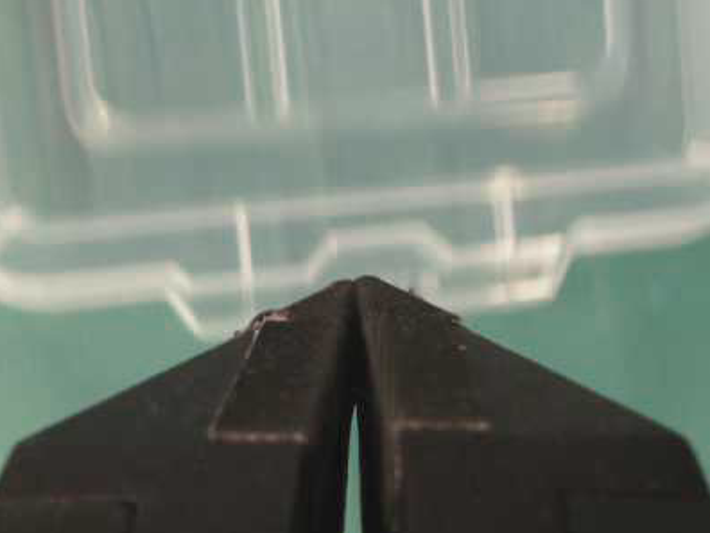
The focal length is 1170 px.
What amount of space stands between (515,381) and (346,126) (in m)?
0.179

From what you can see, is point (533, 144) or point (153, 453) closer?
point (153, 453)

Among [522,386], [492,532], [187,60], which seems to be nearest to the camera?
[492,532]

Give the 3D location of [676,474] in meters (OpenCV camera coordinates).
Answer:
(0.023, 0.015, 0.084)

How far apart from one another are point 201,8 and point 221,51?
0.036ft

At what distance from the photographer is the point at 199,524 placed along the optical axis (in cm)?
7.7

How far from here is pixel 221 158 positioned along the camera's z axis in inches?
10.70

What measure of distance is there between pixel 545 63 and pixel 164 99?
0.092 meters

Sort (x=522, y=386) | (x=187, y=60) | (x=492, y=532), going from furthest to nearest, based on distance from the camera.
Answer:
1. (x=187, y=60)
2. (x=522, y=386)
3. (x=492, y=532)

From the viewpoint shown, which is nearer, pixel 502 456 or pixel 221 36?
pixel 502 456

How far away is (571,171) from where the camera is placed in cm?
28.2

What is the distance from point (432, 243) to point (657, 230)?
5.6cm

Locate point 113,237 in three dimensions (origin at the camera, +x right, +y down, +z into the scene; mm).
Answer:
(-56, -7, 270)

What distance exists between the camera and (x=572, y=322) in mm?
285

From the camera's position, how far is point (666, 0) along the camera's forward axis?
0.927 ft

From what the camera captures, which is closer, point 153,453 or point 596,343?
point 153,453

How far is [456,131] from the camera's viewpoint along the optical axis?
27.8cm

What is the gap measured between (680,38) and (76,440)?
9.06 inches

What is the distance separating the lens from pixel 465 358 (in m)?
0.109

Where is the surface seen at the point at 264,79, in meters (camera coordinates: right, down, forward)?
(-0.021, -0.044, 0.272)

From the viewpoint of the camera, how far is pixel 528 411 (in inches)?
3.71

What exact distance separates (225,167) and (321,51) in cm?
3.6

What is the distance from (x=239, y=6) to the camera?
0.889 feet
